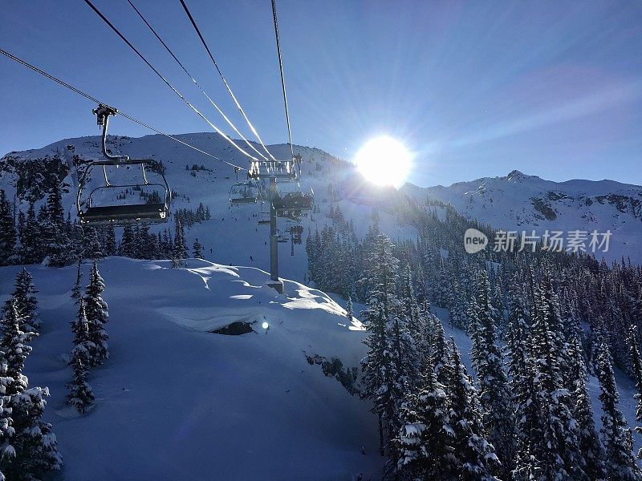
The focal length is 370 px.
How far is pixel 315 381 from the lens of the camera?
31672 millimetres

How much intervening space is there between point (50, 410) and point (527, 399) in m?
29.2

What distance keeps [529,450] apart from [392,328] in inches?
427

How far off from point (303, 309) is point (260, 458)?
17505 millimetres

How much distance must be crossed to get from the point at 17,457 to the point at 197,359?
44.0 feet

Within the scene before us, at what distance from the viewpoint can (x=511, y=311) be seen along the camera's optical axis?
61.4 metres

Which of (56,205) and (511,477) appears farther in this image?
(56,205)

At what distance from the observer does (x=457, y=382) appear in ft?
55.2

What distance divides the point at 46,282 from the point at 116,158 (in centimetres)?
4429

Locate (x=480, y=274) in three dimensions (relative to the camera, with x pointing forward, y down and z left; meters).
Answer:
(32.44, 2.99, -13.96)

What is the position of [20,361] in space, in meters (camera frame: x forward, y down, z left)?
(16.45, 5.37, 13.36)

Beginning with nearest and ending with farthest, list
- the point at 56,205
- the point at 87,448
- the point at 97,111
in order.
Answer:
1. the point at 97,111
2. the point at 87,448
3. the point at 56,205

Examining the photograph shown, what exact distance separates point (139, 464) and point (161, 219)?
16.8 metres

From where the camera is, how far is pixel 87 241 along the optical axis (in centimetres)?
5306

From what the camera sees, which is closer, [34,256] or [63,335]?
[63,335]

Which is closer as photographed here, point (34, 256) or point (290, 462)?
point (290, 462)

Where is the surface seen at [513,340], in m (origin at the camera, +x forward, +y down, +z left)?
(27.30, 7.37, -14.17)

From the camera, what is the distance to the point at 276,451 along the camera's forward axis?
23859 mm

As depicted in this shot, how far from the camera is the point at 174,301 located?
38.8 meters

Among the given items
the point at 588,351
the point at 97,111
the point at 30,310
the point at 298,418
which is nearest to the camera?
the point at 97,111

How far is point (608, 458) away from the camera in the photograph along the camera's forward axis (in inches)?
991

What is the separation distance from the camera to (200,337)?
105 feet

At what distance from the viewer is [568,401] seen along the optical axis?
2144 cm
